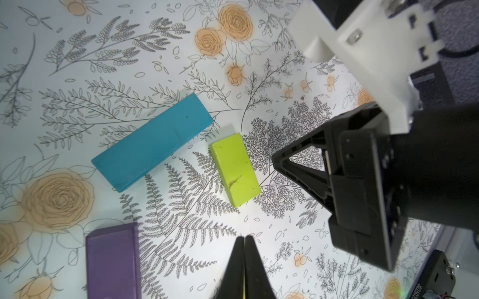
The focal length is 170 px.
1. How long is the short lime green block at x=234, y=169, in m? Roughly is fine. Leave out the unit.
0.06
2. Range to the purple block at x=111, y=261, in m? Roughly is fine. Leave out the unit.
0.12
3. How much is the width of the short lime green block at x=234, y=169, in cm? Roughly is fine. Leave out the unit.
3
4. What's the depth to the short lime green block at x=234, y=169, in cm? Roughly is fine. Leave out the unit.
16
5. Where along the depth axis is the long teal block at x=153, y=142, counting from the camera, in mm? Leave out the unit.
133
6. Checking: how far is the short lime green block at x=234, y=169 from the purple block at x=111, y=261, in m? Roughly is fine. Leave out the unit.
0.11
